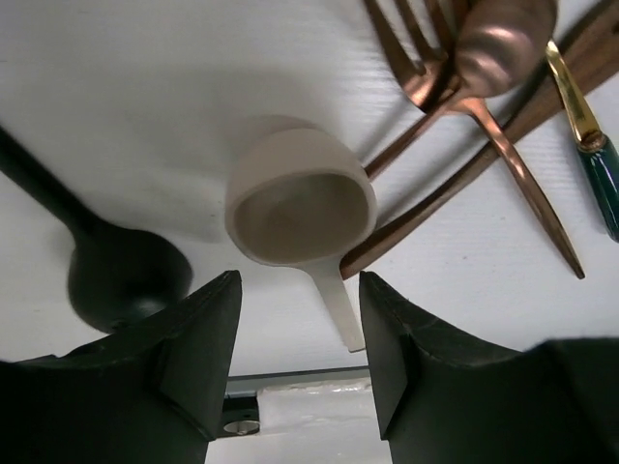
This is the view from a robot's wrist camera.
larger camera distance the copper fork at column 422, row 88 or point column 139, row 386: the copper fork at column 422, row 88
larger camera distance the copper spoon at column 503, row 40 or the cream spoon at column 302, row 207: the cream spoon
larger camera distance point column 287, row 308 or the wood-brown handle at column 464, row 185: point column 287, row 308
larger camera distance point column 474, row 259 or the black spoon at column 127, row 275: point column 474, row 259
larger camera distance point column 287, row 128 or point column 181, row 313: point column 287, row 128
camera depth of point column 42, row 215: 13 centimetres
